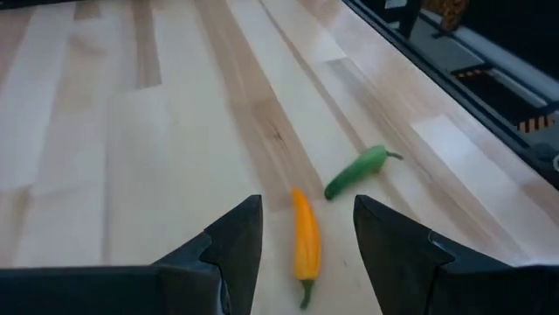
If a scanner read this picture from top to bottom, which of the orange chili seen at 304,238 or the green pepper seen at 356,171 would get scanned first?
=> the green pepper
Scanning the photo bottom row first and moving up, which gets encountered earlier, the orange chili seen at 304,238 or the green pepper seen at 356,171?
=> the orange chili
